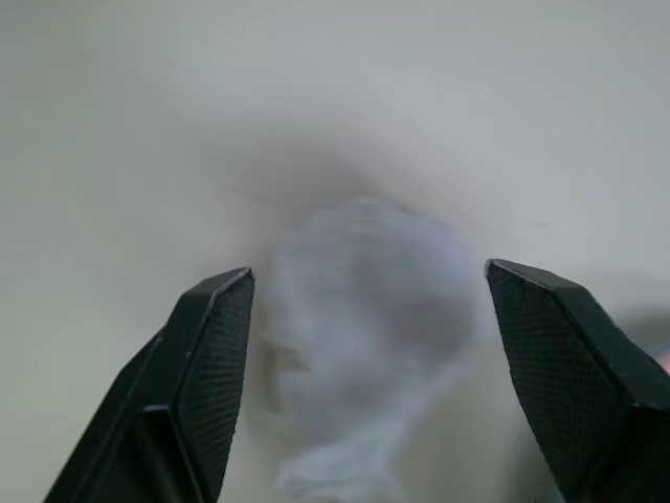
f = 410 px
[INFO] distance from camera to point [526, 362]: 0.082 metres
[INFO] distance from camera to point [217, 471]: 0.070 metres
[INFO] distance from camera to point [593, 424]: 0.062 metres
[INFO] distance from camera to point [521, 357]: 0.084 metres
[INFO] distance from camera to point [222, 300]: 0.077 metres
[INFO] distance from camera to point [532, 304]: 0.079 metres
